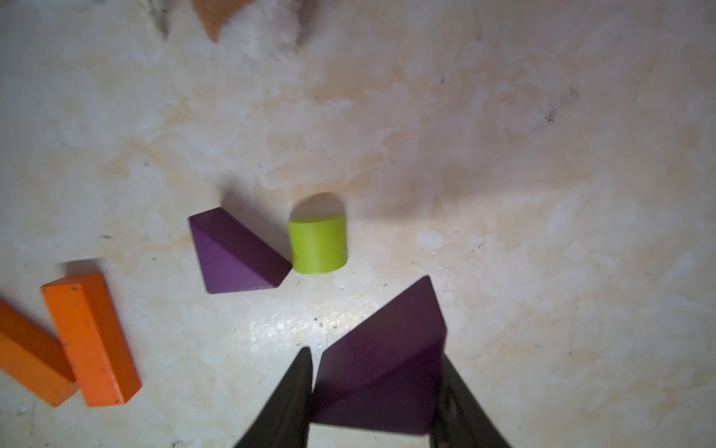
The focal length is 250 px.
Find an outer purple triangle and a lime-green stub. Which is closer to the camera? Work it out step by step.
Outer purple triangle: at (399, 350), depth ~ 8.3 cm
Lime-green stub: at (319, 245), depth ~ 14.6 cm
Comparison: 8.3 < 14.6
Closer: outer purple triangle
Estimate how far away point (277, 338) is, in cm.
17.9
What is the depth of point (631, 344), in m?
0.172
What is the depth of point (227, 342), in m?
0.181
